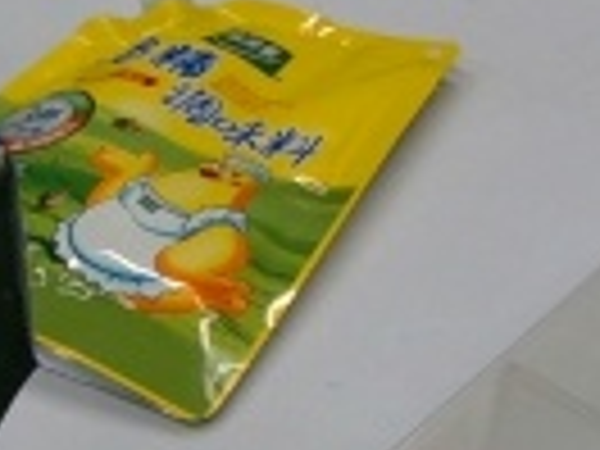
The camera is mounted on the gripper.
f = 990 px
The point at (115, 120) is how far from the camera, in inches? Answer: approx. 13.3 in
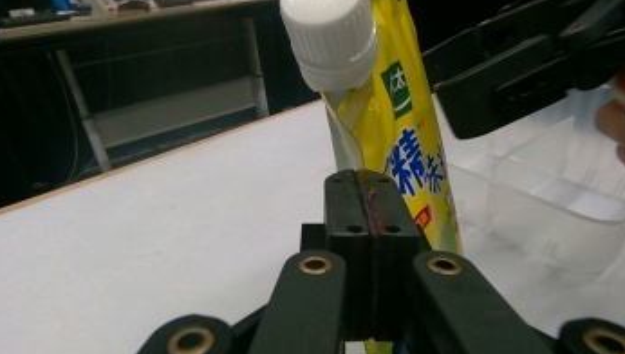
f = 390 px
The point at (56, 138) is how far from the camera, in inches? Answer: approx. 63.2 in
